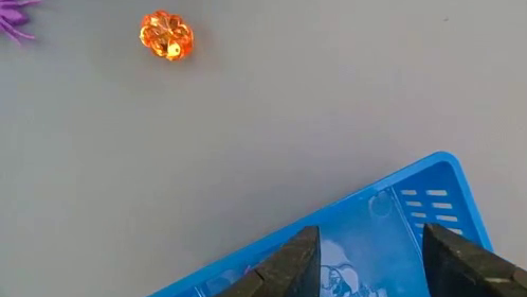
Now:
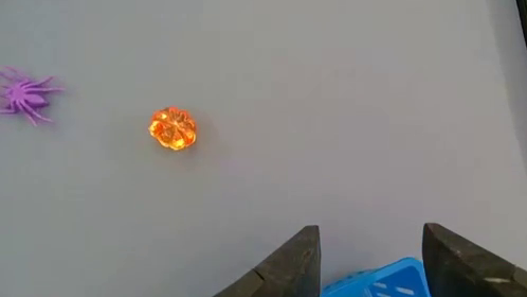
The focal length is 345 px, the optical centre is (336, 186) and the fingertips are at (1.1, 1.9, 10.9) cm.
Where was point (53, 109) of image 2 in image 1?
[36, 24]
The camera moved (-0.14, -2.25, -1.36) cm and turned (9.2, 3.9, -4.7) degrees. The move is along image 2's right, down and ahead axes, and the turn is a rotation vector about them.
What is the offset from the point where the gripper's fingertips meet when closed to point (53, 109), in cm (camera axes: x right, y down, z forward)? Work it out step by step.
Match in image 1: (36, 24)
Lens distortion: small
With the camera's turn undone = (36, 24) rotated by (-9.2, -3.9, 4.7) degrees = (27, 56)
Disparity in y = 56 − 109 = -53 px
Pixels from centre = 56 − 186 = -130 px
Depth = (focal length × move down − pixels from centre × move ahead) / disparity = (345 × (-2.25) − (-130) × (-1.36)) / (-53) = (-776.25 − 176.8) / (-53) = -953.05 / (-53) = 18.0 cm
Right of the camera ≈ -15.0 cm
Down from the camera ≈ -4.1 cm
From the fingertips = (right, down, depth) − fingertips = (-15.0, -4.1, 18.0) − (1.1, 1.9, 10.9) = (-16.1, -6.0, 7.1) cm
If I closed now, would that point be between the fingertips? no
